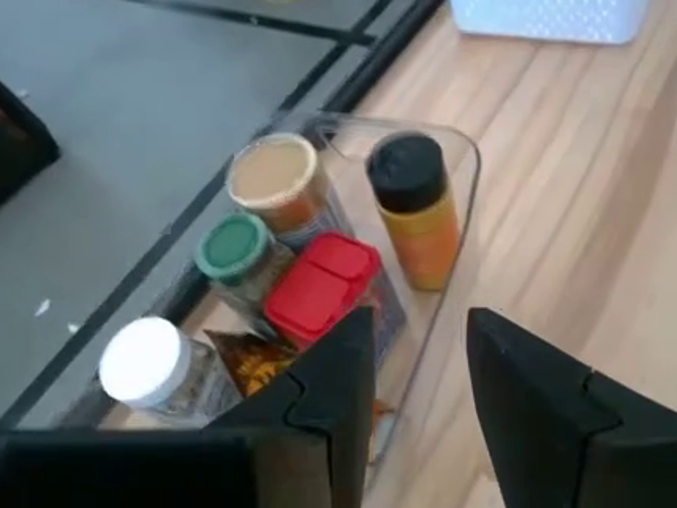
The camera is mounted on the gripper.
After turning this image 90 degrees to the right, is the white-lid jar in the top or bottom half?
top
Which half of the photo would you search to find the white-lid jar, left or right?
left
